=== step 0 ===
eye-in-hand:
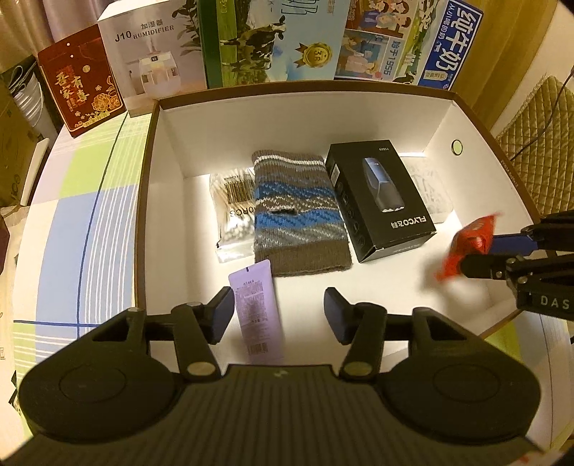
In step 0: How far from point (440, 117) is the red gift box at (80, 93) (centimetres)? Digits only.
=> 51.4
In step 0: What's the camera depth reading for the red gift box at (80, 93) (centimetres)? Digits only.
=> 28.1
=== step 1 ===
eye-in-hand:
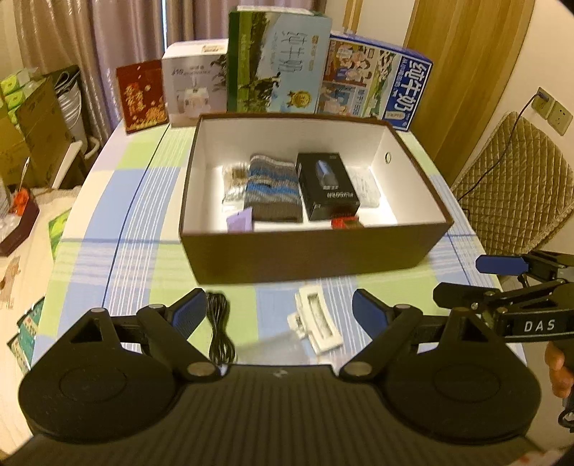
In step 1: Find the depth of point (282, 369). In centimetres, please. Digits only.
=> 6.1
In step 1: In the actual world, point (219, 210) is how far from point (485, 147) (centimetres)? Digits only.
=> 95.4
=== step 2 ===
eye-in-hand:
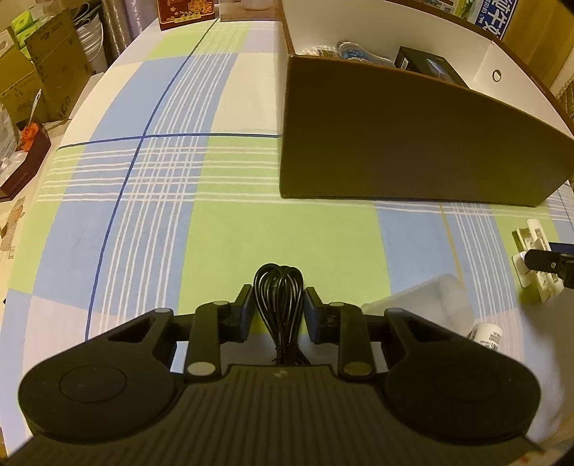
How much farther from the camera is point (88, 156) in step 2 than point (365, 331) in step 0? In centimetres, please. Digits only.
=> 14.2
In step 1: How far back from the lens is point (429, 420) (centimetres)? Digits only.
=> 3.8
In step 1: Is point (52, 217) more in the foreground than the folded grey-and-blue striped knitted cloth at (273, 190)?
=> no
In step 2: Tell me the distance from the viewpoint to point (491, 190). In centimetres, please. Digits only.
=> 19.7
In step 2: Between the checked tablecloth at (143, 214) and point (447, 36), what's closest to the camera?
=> checked tablecloth at (143, 214)
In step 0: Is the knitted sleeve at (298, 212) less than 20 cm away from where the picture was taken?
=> no
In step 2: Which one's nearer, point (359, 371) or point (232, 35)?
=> point (359, 371)
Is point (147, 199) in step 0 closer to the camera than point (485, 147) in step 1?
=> yes
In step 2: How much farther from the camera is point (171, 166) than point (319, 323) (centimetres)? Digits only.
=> 11.7
